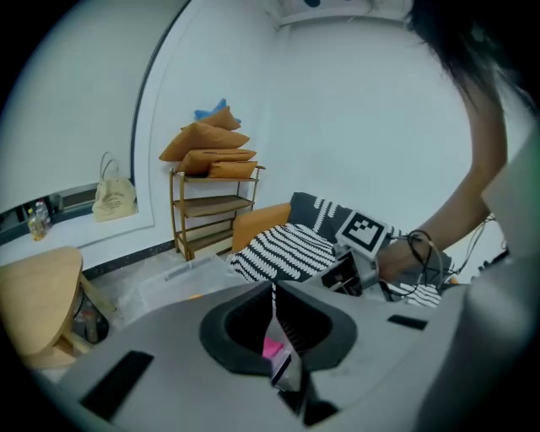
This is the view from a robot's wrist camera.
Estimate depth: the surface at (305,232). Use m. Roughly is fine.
I'd say 0.98 m.

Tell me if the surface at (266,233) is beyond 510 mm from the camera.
yes

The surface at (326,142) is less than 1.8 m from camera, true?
yes

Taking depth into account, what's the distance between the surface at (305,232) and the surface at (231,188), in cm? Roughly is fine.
Straight line: 84 cm.

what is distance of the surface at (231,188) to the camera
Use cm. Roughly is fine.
124 cm.

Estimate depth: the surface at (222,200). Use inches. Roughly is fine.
It's 43 in away.

